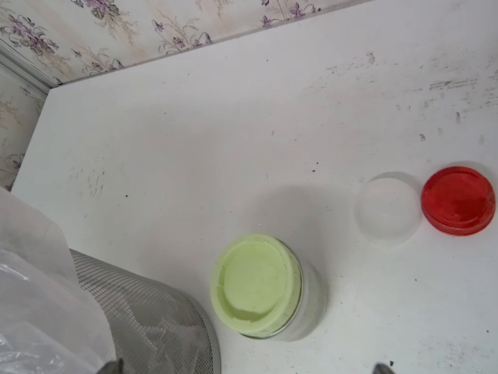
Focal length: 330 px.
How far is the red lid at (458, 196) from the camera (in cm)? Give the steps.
Physical span ≈ 6.6 cm
Opposite edges: (458, 166), (458, 236)
Span in pixels = 236 − 166 = 70 px
Depth = focal length × physical span / span in pixels = 330 × 6.6 / 70 = 31.1 cm
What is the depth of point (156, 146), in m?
0.564
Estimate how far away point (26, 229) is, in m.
0.223
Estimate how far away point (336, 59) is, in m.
0.459
